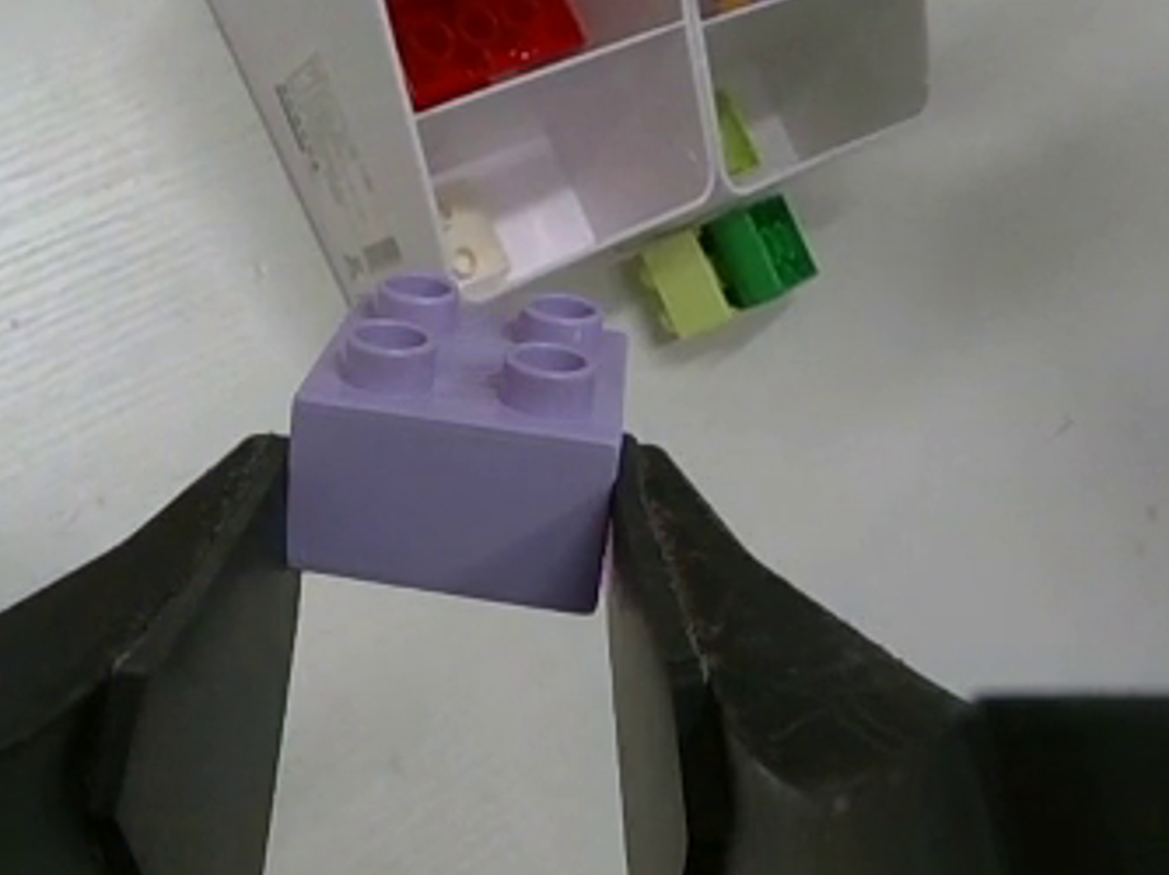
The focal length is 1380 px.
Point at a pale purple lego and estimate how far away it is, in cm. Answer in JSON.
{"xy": [460, 414], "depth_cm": 13.2}
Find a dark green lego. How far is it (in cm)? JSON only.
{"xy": [761, 250], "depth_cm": 43.3}
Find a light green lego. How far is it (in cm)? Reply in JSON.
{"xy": [684, 285], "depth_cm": 44.7}
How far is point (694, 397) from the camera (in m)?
0.471
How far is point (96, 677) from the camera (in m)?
0.084
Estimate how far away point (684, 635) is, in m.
0.092
